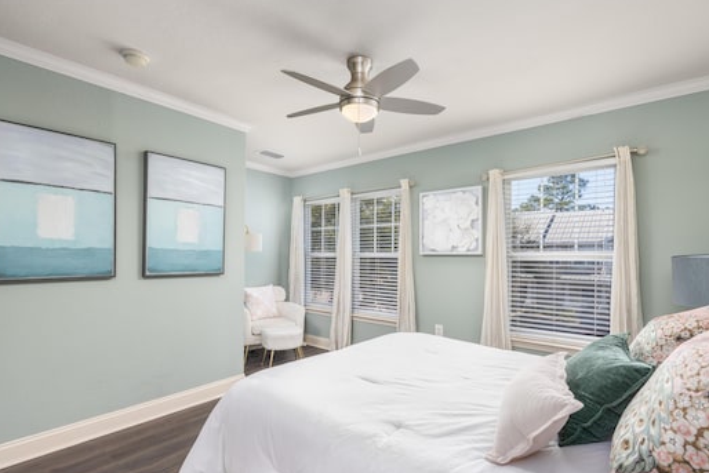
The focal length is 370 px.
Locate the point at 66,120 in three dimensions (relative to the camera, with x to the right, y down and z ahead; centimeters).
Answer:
(-204, -82, 272)

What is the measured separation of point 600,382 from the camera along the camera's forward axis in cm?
121

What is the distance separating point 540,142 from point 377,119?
5.20 feet

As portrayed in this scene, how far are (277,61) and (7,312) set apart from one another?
2.42m

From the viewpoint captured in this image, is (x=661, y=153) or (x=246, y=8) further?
(x=661, y=153)

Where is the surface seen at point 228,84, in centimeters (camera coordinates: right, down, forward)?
(-98, -118, 299)

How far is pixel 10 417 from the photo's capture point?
2.40 metres

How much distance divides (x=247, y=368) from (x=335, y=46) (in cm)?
370

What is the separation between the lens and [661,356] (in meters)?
1.58

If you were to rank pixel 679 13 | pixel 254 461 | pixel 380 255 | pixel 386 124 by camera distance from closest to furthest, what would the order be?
pixel 254 461 → pixel 679 13 → pixel 386 124 → pixel 380 255

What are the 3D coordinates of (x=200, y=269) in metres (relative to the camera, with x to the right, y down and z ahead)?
(-1.43, 0.31, 3.47)

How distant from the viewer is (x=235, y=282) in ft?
12.5

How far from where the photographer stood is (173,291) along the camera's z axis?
3.30m

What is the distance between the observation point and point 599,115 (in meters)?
3.28

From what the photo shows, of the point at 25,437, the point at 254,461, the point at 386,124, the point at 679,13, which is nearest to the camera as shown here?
the point at 254,461

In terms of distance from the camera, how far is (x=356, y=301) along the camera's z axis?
199 inches

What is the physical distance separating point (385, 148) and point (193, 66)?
97.6 inches

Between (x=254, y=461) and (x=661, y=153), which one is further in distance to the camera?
(x=661, y=153)

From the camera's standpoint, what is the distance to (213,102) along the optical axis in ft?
11.0

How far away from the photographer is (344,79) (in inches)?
110

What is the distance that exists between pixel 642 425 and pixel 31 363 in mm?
3331

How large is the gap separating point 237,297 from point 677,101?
4.19 metres

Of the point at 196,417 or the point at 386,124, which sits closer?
the point at 196,417
